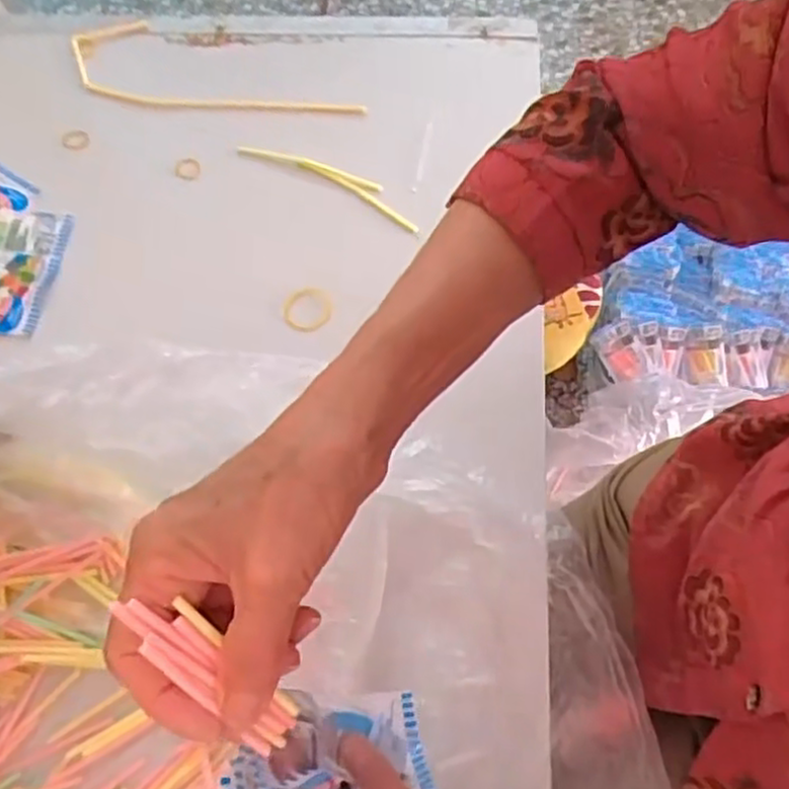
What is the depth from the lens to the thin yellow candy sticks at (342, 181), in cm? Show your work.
Edges: (240, 147), (419, 230)
True span across the view ≈ 15.8 cm
Apparent span = sqrt((419 - 240)^2 + (230 - 147)^2) = 197 px
Focal length ≈ 730 px
Depth = focal length * true span / apparent span = 730 * 15.8 / 197 = 58.5 cm
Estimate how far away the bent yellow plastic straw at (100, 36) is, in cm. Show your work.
Edges: (70, 49), (367, 108)
True span across the view ≈ 26.8 cm
Apparent span = sqrt((367 - 70)^2 + (108 - 49)^2) = 303 px
Depth = focal length * true span / apparent span = 730 * 26.8 / 303 = 64.6 cm
